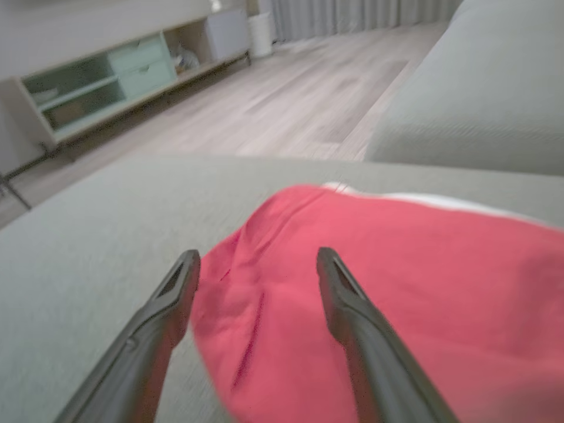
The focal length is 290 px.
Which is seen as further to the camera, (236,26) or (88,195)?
(236,26)

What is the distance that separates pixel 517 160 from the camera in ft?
1.33

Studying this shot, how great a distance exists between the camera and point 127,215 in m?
0.30

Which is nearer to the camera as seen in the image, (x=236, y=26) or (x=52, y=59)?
(x=52, y=59)

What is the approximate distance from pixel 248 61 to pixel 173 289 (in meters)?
3.15

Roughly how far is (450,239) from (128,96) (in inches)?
86.01

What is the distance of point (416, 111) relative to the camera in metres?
0.48

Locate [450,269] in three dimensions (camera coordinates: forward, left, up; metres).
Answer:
(0.127, -0.071, -0.025)

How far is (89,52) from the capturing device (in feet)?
5.43

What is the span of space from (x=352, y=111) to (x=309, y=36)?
8.246 feet

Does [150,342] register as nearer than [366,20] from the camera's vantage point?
Yes

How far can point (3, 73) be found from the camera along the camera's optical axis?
150.2 centimetres

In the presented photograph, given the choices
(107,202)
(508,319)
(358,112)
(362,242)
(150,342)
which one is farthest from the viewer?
(358,112)

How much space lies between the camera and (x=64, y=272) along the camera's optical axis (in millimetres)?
238

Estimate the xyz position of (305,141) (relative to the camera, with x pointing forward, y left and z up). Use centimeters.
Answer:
(128.4, -9.6, 29.8)

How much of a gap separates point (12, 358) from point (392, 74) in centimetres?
203.9

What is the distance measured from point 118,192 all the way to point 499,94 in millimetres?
545

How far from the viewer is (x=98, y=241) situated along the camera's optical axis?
0.27 meters

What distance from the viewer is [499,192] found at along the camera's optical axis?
0.24 meters

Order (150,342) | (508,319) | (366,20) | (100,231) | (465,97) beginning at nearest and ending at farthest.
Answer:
(150,342) < (508,319) < (100,231) < (465,97) < (366,20)

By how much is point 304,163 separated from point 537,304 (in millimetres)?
257

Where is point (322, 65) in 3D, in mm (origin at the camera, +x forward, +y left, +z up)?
(2296, -296, 1093)

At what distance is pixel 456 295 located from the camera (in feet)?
0.39
